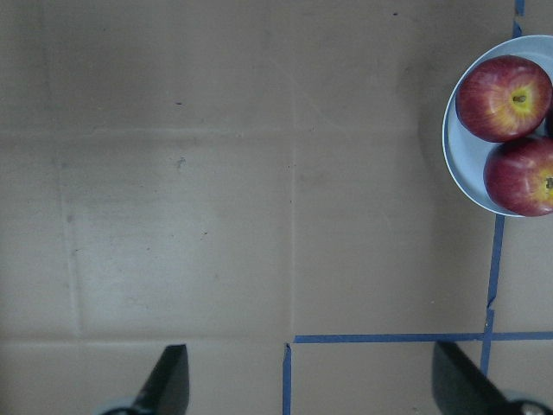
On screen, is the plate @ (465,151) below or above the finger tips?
Above.
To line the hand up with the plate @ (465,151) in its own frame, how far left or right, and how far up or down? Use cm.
19cm right, 9cm up.
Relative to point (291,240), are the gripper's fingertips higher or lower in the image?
Lower.
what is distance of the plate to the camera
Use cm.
Approximately 43cm.
